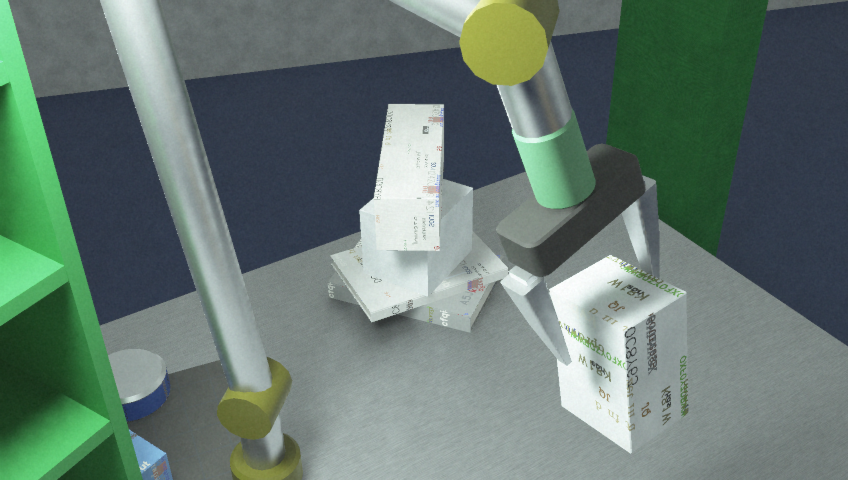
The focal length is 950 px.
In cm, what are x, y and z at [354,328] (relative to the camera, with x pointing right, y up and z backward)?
(-8.2, -10.5, -112.8)

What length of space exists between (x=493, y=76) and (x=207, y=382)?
0.619 meters

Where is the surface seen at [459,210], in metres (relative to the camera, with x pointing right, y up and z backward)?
(0.042, 0.035, -1.118)

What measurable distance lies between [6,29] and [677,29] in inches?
61.33

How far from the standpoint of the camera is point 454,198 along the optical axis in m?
1.114

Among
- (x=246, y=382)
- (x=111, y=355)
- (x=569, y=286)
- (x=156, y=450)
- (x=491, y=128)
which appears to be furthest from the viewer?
(x=491, y=128)

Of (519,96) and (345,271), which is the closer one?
(519,96)

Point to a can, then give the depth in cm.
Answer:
(140, 381), 100.8 cm

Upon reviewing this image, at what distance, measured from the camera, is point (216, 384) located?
1.052 metres

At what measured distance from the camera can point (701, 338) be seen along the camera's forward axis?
110.4 cm

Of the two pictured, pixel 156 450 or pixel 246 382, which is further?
pixel 156 450

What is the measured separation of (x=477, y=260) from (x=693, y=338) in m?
0.271

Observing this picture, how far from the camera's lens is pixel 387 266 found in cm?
112.3

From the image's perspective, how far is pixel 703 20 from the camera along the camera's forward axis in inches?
72.50

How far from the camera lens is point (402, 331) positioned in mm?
1122

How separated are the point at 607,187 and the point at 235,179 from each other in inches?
85.80

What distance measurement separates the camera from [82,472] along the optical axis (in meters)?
0.867

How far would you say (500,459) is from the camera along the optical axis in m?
0.961
